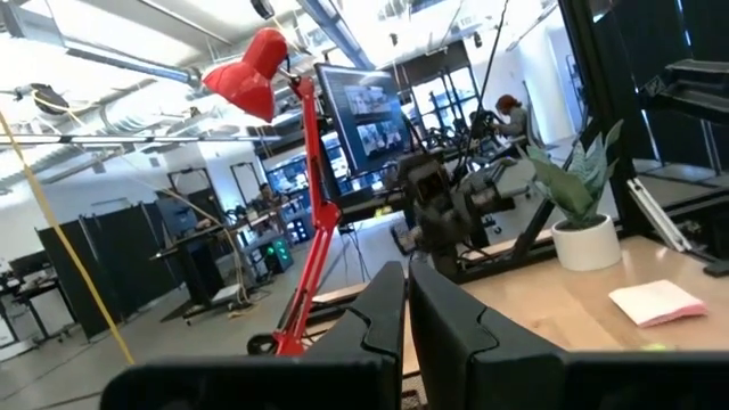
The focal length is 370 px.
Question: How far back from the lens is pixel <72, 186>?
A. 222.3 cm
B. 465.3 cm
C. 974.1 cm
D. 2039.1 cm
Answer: B

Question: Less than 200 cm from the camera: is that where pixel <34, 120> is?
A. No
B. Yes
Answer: A

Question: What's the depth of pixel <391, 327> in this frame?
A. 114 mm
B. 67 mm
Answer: B

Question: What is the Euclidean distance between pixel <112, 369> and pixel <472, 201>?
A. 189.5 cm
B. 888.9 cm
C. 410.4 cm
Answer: C

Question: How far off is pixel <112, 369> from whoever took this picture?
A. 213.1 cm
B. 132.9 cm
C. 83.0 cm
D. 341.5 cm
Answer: D

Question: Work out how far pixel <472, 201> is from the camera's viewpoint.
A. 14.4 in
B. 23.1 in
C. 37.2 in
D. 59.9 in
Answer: B

